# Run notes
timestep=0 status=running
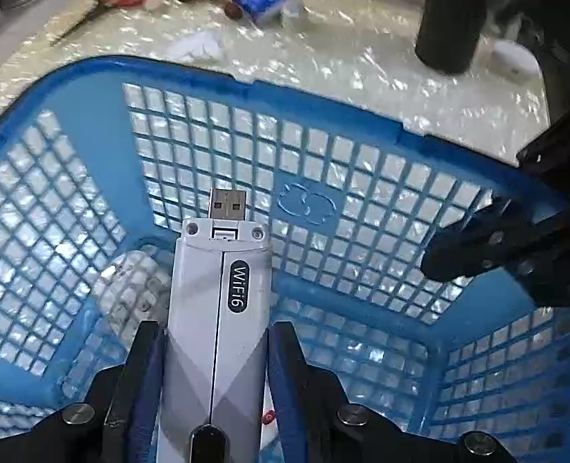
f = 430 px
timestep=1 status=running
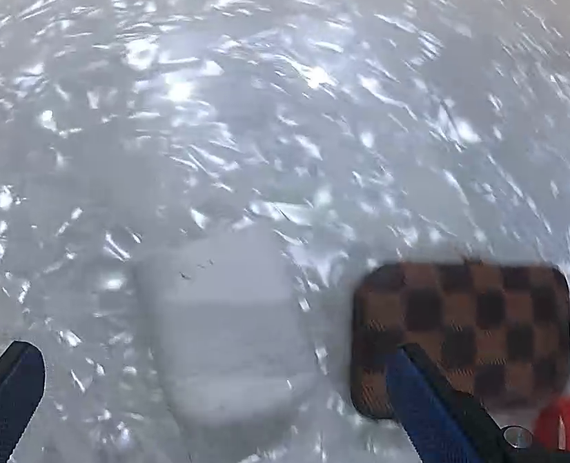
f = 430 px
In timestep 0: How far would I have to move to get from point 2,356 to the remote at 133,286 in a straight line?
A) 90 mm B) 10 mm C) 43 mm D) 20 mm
A) 90 mm
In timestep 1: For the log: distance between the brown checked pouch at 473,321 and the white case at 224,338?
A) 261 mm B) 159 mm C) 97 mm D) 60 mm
C) 97 mm
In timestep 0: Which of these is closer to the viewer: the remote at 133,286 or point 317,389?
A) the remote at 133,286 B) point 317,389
B) point 317,389
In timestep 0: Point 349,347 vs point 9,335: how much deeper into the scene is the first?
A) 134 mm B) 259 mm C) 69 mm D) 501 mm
C) 69 mm
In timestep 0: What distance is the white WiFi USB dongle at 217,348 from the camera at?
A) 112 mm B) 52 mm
A) 112 mm
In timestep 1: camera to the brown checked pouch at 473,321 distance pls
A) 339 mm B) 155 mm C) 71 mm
B) 155 mm
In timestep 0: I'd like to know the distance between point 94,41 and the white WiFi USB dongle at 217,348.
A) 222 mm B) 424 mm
B) 424 mm
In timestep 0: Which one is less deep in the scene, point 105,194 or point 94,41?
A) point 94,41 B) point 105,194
B) point 105,194
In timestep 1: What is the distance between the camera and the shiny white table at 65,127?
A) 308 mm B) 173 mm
B) 173 mm
